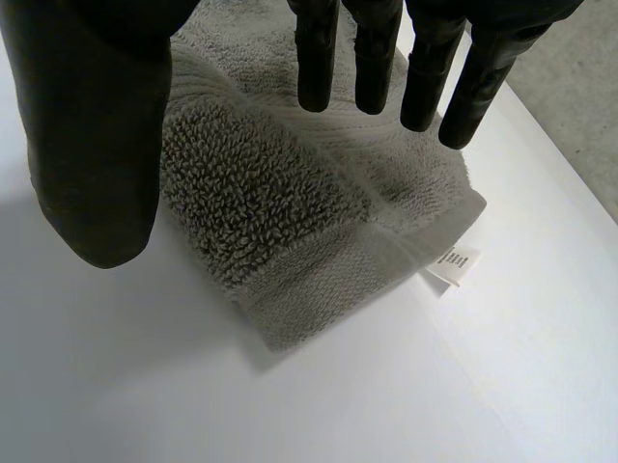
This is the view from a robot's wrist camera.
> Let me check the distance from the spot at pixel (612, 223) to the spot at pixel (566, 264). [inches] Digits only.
11.2
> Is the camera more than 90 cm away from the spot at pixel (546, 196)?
no
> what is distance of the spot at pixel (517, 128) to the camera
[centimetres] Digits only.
49.3
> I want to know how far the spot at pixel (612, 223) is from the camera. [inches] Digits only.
21.6
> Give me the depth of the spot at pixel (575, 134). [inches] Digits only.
22.3
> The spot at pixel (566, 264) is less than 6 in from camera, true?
no
